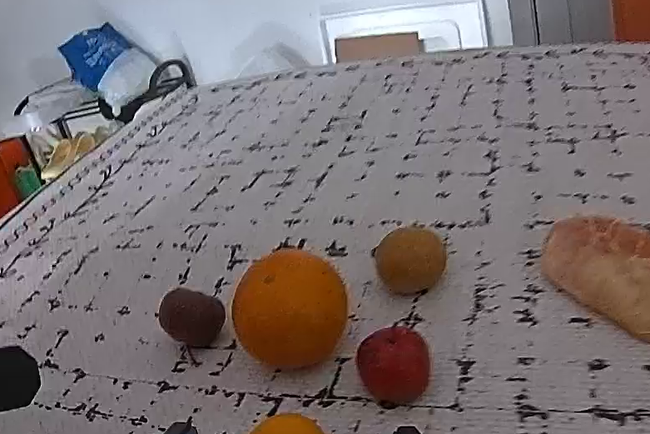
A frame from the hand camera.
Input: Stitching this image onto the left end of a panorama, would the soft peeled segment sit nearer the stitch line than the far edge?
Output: yes
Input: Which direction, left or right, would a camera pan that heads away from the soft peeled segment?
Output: left
